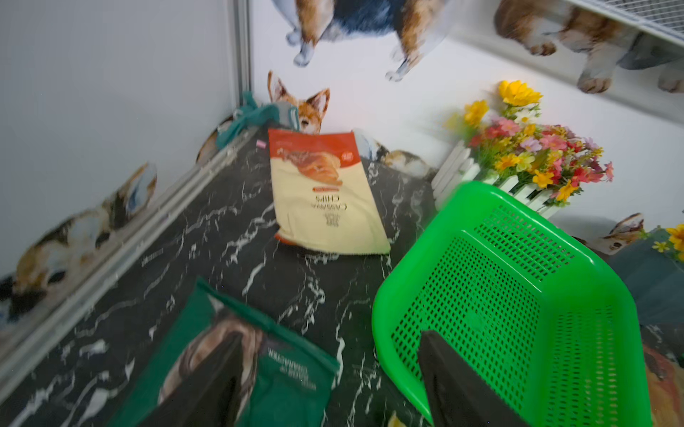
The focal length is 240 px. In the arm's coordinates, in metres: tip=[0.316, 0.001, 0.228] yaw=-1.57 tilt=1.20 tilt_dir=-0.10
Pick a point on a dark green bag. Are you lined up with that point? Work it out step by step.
Dark green bag: pixel (288, 369)
Where the gripper would land if it went straight down: (283, 396)
Offset right in the image ≈ 0.002 m
Offset up in the image ≈ 0.023 m
Image right, in the arm's axes = (cos(yaw), sin(yaw)) = (cos(-1.57), sin(-1.57)) = (0.001, -1.000)
Image up, in the arm's axes = (-sin(yaw), cos(yaw)) = (1.000, 0.001)
Move = offset right · image right + offset up · image up = 0.002 · (0.001, -1.000) + 0.023 · (1.000, 0.001) = (0.023, -0.002) m
New position = tip + move = (0.316, 0.001) + (0.023, -0.002) = (0.339, -0.001) m
Length of the move = √(0.023² + (-0.002)²) = 0.023 m
Lined up (within 0.02 m)? 0.023 ≥ 0.02, so no
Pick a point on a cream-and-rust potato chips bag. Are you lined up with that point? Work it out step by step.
Cream-and-rust potato chips bag: pixel (326, 211)
Where the gripper would land if it went straight down: (283, 396)
Offset right in the image ≈ 0.040 m
Offset up in the image ≈ 0.248 m
Image right, in the arm's axes = (cos(yaw), sin(yaw)) = (cos(-1.57), sin(-1.57)) = (0.001, -1.000)
Image up, in the arm's axes = (-sin(yaw), cos(yaw)) = (1.000, 0.001)
Move = offset right · image right + offset up · image up = 0.040 · (0.001, -1.000) + 0.248 · (1.000, 0.001) = (0.248, -0.040) m
New position = tip + move = (0.316, 0.001) + (0.248, -0.040) = (0.564, -0.039) m
Length of the move = √(0.248² + (-0.040)²) = 0.251 m
Lined up (within 0.02 m)? 0.251 ≥ 0.02, so no
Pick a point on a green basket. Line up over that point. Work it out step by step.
Green basket: pixel (495, 280)
Where the gripper would land if it went straight down: (283, 396)
Offset right in the image ≈ 0.347 m
Offset up in the image ≈ 0.162 m
Image right, in the arm's axes = (cos(yaw), sin(yaw)) = (cos(-1.57), sin(-1.57)) = (0.001, -1.000)
Image up, in the arm's axes = (-sin(yaw), cos(yaw)) = (1.000, 0.001)
Move = offset right · image right + offset up · image up = 0.347 · (0.001, -1.000) + 0.162 · (1.000, 0.001) = (0.162, -0.347) m
New position = tip + move = (0.316, 0.001) + (0.162, -0.347) = (0.478, -0.346) m
Length of the move = √(0.162² + (-0.347)²) = 0.383 m
Lined up before the move (within 0.02 m)? 0.383 ≥ 0.02, so no
